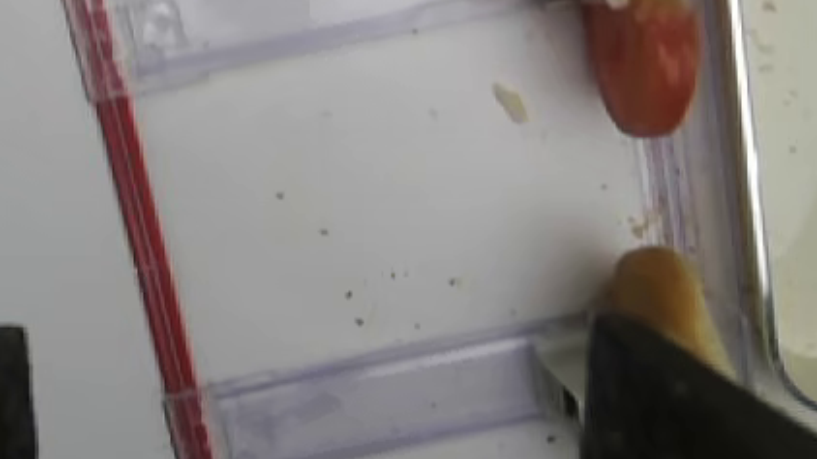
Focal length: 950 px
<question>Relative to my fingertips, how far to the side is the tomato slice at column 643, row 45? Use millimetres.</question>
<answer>right: 88 mm</answer>
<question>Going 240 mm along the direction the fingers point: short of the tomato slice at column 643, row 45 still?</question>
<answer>no</answer>
